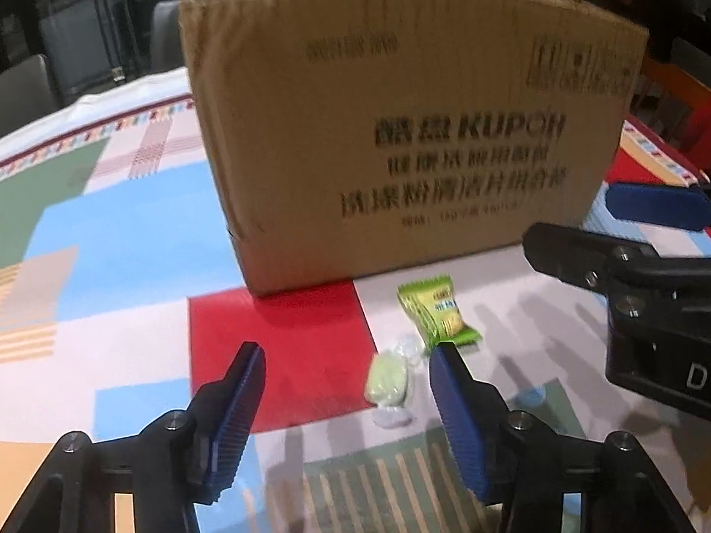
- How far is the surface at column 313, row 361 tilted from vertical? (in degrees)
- ~89 deg
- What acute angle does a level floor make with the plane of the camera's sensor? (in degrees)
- ~41 deg
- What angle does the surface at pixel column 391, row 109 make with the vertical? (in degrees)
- ~1 deg
